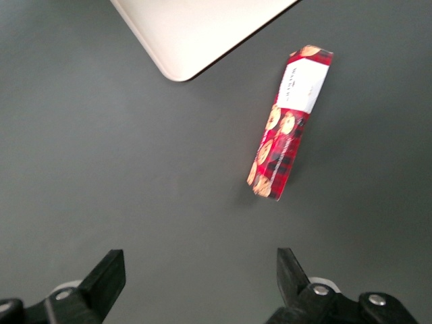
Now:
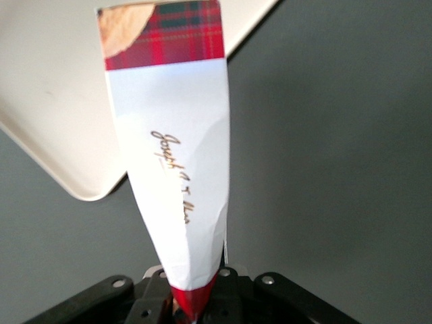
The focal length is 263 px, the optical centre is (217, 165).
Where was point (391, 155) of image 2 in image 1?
[366, 88]
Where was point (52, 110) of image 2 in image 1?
[174, 13]
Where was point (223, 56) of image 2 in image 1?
moved
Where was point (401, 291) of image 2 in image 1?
[353, 166]
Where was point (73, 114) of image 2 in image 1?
[188, 19]
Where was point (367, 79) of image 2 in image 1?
[365, 43]
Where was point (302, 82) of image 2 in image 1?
[332, 35]
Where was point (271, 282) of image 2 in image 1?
on the gripper
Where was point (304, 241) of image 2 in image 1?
[310, 128]
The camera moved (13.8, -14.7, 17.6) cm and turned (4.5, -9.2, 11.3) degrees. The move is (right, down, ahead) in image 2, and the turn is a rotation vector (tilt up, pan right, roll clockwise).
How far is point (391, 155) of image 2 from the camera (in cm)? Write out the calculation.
In image 1: (366, 88)
Lens distortion: small
With the camera's turn undone = (366, 88) rotated by (-4.5, 9.2, -11.3) degrees = (404, 69)
Shift in y = 69 - 155 = -86 px
Pixels from centre = 69 - 165 = -96 px
Depth = (focal length * move down - pixels from centre * move ahead) / shift = (263 * (-14.7) - (-96) * 17.6) / (-86) = (-3866.1 - (-1689.6)) / (-86) = -2176.5 / (-86) = 25.3 cm
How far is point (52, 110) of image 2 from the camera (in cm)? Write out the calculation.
In image 1: (174, 13)
Lens distortion: small
With the camera's turn undone = (174, 13) rotated by (-4.5, 9.2, -11.3) degrees = (192, 49)
Shift in x = 192 - 52 = 140 px
Pixels from centre = 192 - 217 = -25 px
Depth = (focal length * move right - pixels from centre * move ahead) / shift = (263 * 13.8 - (-25) * 17.6) / 140 = (3629.4 - (-440)) / 140 = 4069.4 / 140 = 29.1 cm
